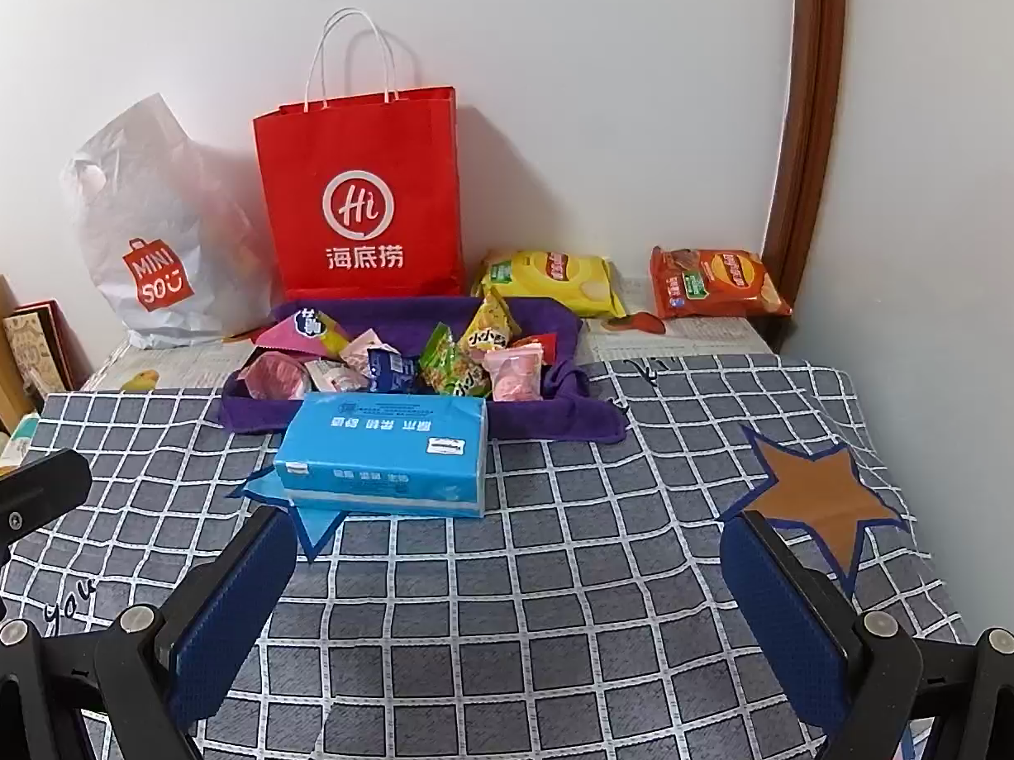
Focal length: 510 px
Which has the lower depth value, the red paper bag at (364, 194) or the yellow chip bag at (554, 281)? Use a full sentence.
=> In the depth comparison of the red paper bag at (364, 194) and the yellow chip bag at (554, 281), the closer one is the red paper bag.
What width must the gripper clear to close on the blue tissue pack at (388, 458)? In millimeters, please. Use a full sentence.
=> To grasp the blue tissue pack at (388, 458), the gripper must open about 96 mm.
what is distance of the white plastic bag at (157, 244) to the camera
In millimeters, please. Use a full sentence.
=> The distance between the lens and the white plastic bag at (157, 244) is 490 mm.
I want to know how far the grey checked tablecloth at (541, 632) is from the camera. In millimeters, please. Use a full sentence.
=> The grey checked tablecloth at (541, 632) has a depth from the camera of 289 mm.
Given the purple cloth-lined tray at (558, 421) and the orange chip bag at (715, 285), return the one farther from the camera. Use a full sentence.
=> Between the purple cloth-lined tray at (558, 421) and the orange chip bag at (715, 285), the greater distance from the camera belongs to the orange chip bag.
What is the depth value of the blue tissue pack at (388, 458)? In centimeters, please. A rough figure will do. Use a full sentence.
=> Seen from the camera, the blue tissue pack at (388, 458) lies at a depth of 35 cm.
